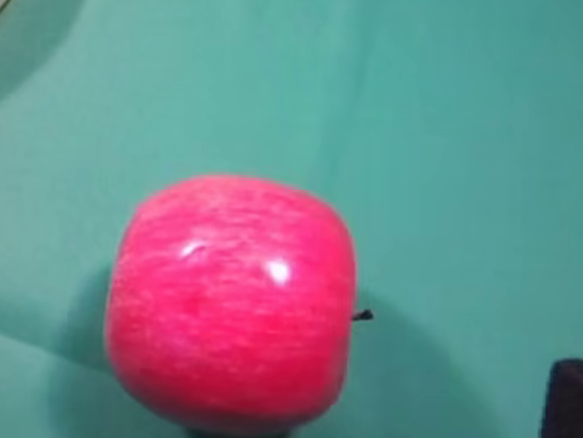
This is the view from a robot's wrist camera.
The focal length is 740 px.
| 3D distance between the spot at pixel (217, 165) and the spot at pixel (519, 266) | 11.8 cm |
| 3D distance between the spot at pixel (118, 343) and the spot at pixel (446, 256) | 13.1 cm |
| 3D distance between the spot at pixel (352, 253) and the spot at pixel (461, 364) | 7.9 cm |
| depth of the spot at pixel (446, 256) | 27.6 cm |
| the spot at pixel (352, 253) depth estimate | 21.2 cm |
